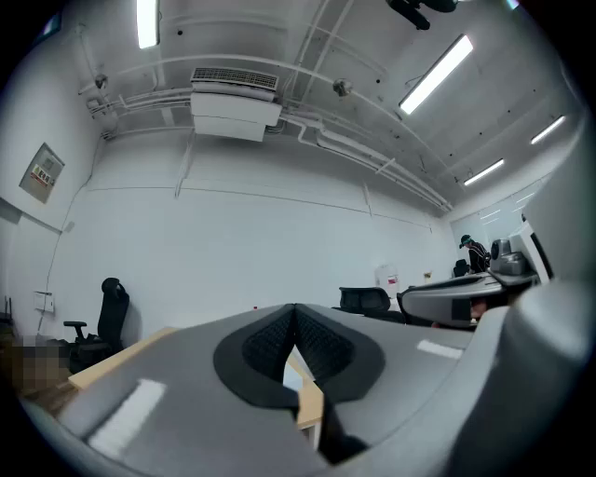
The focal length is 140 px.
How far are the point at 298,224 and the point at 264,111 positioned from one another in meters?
1.328

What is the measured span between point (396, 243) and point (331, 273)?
5.032 feet

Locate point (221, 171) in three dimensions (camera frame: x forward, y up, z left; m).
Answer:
(1.458, 0.763, 0.880)

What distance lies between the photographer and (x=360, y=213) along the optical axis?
6.689 feet

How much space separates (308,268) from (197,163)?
180.5 cm

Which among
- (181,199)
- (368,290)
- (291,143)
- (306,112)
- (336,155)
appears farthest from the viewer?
(336,155)

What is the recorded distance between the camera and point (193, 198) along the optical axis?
1.247 meters

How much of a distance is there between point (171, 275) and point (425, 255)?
172.16 inches

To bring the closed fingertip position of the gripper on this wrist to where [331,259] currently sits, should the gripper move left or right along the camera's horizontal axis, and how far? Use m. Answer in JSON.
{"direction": "right", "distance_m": 0.417}

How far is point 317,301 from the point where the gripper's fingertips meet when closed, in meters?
1.458

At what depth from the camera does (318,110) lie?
1569mm

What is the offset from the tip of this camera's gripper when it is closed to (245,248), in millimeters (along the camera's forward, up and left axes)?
(1203, -60, 498)

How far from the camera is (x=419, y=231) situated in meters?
2.719

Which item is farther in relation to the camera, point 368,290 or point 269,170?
point 269,170

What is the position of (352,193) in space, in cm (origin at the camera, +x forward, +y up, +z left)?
(211.9, 69.8, -90.8)

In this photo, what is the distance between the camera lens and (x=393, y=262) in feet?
6.638

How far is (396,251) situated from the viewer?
84.05 inches

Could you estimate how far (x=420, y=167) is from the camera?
9.288 feet

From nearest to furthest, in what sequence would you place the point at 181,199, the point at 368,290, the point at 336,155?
the point at 368,290, the point at 181,199, the point at 336,155

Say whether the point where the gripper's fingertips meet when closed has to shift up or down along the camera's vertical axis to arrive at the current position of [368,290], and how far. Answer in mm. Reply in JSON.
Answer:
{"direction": "down", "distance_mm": 270}

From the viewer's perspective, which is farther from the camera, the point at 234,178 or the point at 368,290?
the point at 234,178

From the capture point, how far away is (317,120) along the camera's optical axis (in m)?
1.453

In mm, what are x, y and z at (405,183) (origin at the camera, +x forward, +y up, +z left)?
(2304, 1056, -2195)

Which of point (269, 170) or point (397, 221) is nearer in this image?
point (269, 170)

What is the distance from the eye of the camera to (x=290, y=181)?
68.82 inches

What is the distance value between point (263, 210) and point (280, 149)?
3.546 feet

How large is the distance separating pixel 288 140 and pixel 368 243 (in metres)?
2.036
